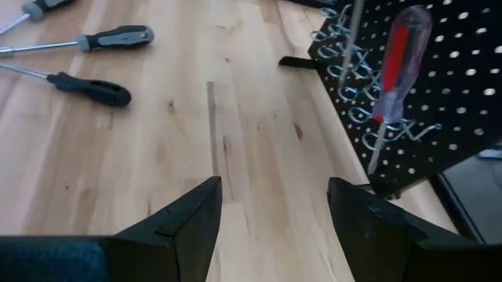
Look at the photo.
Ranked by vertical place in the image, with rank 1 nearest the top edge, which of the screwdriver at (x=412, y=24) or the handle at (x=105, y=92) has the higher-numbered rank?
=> The handle.
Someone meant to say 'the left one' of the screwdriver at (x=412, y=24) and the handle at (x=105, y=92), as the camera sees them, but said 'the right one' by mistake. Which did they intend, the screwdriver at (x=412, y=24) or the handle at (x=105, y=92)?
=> The handle.
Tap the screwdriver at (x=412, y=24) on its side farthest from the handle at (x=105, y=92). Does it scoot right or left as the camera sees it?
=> Left.
